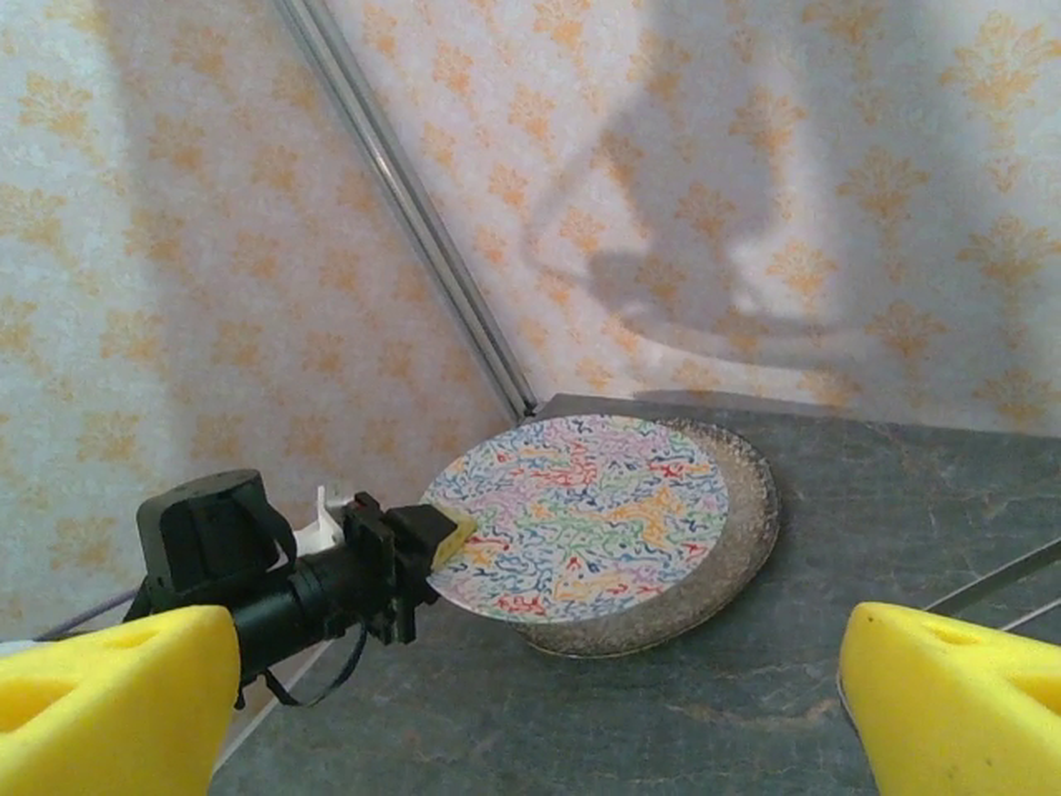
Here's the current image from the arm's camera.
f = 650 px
The width of the multicolour squiggle-patterned plate located at (x=599, y=509) is 19 cm.
The distance between the camera and the multicolour squiggle-patterned plate located at (x=599, y=509) comes out to 50 cm.
The straight-line distance between the dark speckled plate located at (x=741, y=548) and the multicolour squiggle-patterned plate located at (x=599, y=509) is 12 cm.
